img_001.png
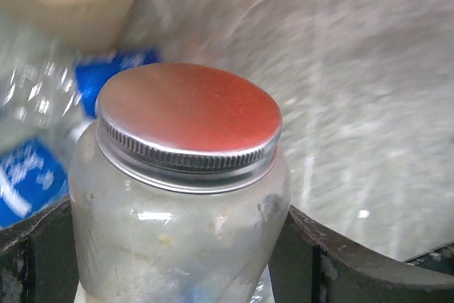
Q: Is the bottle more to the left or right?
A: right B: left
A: B: left
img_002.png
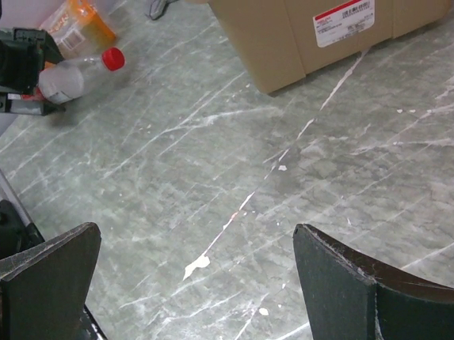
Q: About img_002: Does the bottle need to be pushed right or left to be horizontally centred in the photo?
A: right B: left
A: A: right
